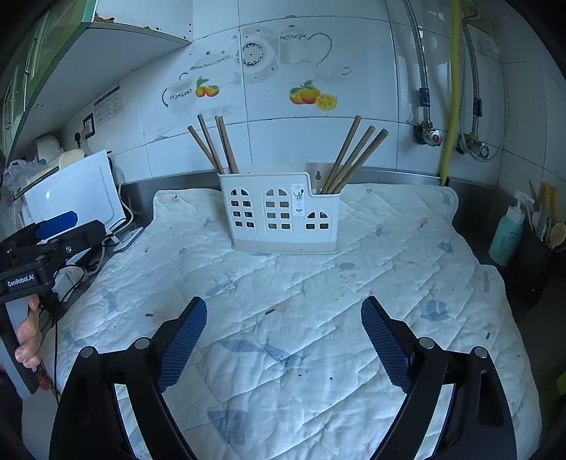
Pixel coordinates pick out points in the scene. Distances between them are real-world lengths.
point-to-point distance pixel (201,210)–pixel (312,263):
12.9 inches
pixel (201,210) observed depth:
20.6 inches
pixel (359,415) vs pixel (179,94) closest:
pixel (359,415)
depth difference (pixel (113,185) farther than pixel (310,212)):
6.2 inches
